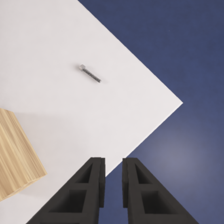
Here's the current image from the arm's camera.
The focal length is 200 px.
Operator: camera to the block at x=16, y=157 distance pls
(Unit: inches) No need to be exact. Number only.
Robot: 7
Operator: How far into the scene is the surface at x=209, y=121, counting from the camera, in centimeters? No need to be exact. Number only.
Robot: 110
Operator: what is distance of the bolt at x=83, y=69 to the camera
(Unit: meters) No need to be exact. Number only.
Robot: 0.22
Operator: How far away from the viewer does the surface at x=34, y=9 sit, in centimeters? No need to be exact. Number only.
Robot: 24
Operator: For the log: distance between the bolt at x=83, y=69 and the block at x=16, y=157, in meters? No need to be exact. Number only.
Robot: 0.11
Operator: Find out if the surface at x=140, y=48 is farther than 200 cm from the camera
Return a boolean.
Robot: false
